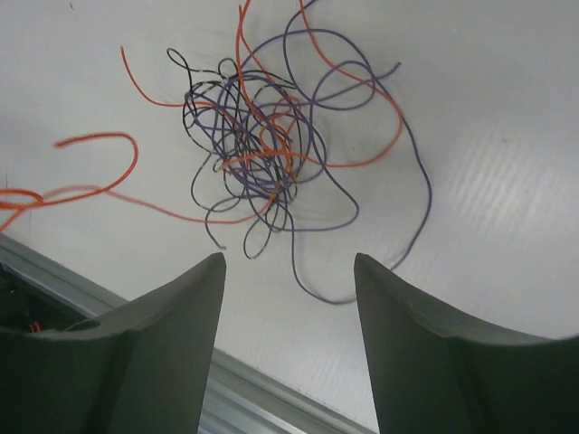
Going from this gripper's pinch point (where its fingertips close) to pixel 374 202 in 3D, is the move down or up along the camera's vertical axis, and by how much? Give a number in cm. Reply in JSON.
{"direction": "up", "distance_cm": 3.2}

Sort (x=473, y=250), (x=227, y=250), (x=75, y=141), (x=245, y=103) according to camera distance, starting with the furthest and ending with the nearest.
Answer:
(x=75, y=141), (x=227, y=250), (x=245, y=103), (x=473, y=250)

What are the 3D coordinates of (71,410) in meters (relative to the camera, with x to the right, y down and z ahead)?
(-0.033, 0.028, 0.052)

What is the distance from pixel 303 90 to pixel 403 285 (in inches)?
7.79

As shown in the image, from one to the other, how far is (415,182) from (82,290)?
0.374 m

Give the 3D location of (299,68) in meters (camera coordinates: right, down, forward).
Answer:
(0.007, -0.114, 0.261)

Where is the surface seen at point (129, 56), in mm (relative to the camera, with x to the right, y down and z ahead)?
(-142, -146, 310)

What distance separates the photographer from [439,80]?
231 millimetres

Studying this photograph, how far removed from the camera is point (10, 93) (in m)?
0.372

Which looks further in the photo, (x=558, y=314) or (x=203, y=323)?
(x=558, y=314)

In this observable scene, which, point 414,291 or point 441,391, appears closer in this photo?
point 441,391

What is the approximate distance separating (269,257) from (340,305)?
0.237 feet

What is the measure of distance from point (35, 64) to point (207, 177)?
0.222 metres

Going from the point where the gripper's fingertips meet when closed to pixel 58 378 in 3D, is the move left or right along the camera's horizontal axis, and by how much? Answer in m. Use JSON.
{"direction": "left", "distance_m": 0.031}

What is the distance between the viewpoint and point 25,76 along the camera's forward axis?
0.358 meters

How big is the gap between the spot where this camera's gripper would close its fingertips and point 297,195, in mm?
140

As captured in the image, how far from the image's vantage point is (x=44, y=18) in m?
0.333

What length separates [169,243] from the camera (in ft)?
1.114

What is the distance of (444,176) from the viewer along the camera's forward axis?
0.797 feet

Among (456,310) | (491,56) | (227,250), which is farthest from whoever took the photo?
(227,250)

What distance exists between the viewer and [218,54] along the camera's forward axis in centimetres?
28.0

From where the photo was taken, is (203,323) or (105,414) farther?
(203,323)

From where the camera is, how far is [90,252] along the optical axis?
1.254 feet

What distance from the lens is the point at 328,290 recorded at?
292 millimetres

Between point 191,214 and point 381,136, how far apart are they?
0.180m

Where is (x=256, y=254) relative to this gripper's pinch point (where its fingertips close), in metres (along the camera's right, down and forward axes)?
(-0.028, 0.011, 0.159)

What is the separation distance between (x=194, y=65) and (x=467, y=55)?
204 millimetres
